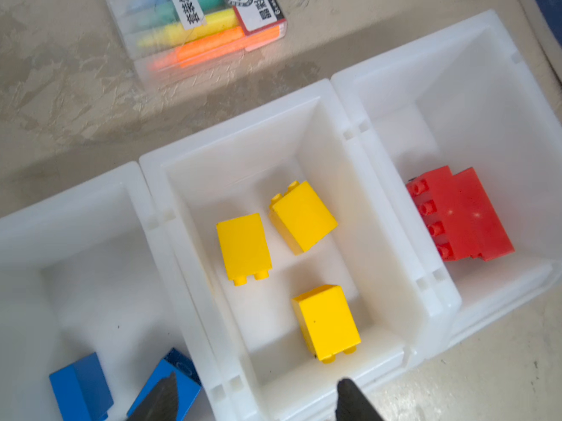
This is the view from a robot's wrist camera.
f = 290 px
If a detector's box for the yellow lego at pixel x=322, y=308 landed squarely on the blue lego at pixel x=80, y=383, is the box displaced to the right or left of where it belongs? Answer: Left
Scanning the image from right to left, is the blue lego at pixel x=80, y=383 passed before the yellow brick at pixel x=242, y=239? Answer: No
